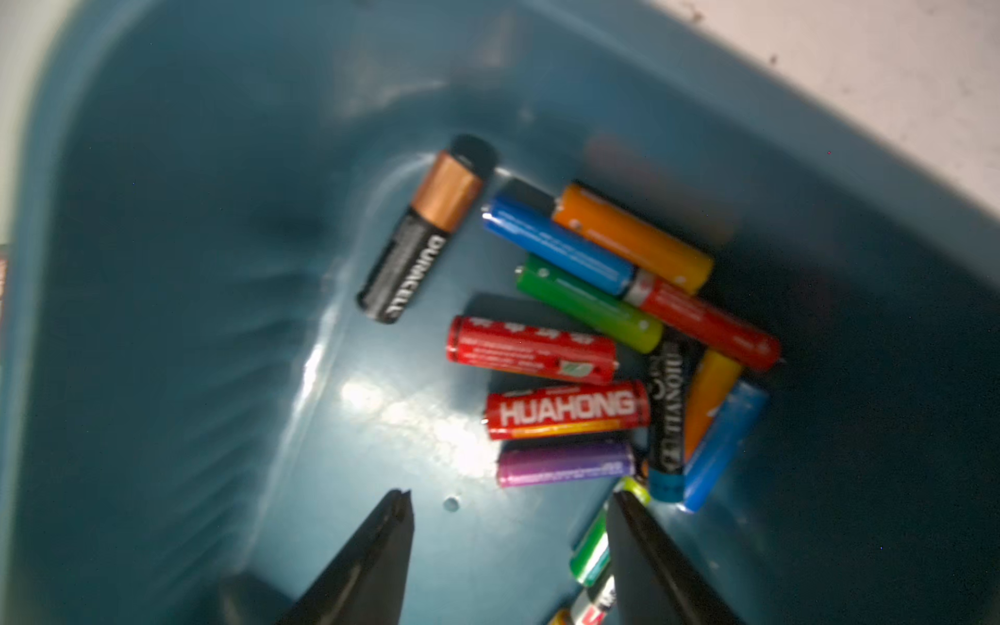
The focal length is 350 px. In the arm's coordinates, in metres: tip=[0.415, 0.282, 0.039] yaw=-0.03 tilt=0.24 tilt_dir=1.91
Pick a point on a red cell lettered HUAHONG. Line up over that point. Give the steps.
Red cell lettered HUAHONG: pixel (564, 409)
Spot straight below the gripper: (506, 466)
Error right in the picture: about 0.016 m
Error up in the picture: about 0.023 m
Picture right, in the arm's axes = (cos(yaw), sin(yaw)) = (cos(-0.03), sin(-0.03)) = (1.000, -0.030)
Picture up, in the arm's axes = (-sin(yaw), cos(yaw)) = (0.030, 1.000)
Move = error right * picture right + error up * picture up = 0.016 * (1.000, -0.030) + 0.023 * (0.030, 1.000) = (0.017, 0.023) m
New position = tip + move = (0.415, 0.282) + (0.017, 0.023) = (0.432, 0.305) m
Distance to move = sqrt(0.017^2 + 0.023^2) = 0.029 m
Lined up to begin with (within 0.02 m)? 0.029 >= 0.02, so no
